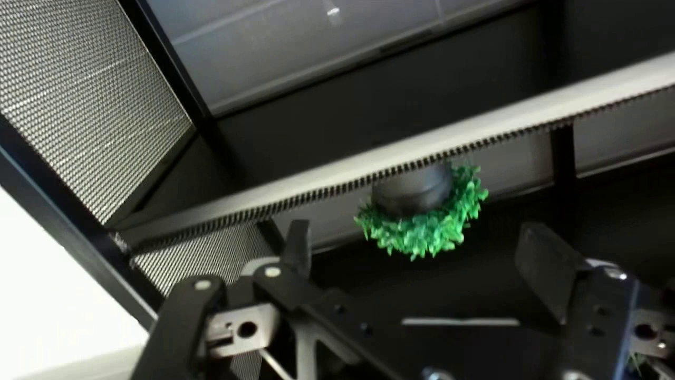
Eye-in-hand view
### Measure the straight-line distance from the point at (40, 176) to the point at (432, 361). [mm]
361 millimetres.

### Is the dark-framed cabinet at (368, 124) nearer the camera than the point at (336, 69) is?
Yes.

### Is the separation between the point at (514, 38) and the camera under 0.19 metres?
No.

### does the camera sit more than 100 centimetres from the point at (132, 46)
No.

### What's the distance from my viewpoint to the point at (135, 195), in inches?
17 inches.

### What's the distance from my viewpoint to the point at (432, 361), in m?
0.07 metres.

